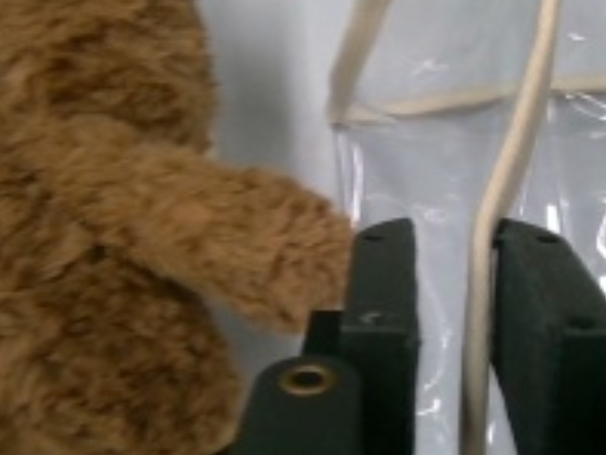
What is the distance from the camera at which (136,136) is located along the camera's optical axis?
0.727 ft

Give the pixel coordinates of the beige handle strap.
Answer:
[521, 118]

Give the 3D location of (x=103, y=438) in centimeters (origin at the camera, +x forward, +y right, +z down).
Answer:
(18.3, -5.2, 5.5)

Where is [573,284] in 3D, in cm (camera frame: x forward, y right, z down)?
(8.2, 3.5, 0.7)

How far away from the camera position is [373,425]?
76mm

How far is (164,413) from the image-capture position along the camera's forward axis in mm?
196

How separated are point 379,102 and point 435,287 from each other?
0.320ft

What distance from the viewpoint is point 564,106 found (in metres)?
0.317

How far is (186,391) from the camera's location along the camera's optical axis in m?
0.206

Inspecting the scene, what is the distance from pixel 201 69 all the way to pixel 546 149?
0.164 metres

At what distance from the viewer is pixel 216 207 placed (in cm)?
20.5

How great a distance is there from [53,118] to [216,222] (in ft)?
0.217

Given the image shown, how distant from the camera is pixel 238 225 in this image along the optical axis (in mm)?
205

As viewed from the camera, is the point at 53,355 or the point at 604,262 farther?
the point at 604,262

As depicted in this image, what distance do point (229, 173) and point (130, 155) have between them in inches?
1.18

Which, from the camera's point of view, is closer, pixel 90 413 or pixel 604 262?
pixel 90 413

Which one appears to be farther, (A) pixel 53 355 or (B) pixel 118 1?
(B) pixel 118 1

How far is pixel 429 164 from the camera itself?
1.031 ft
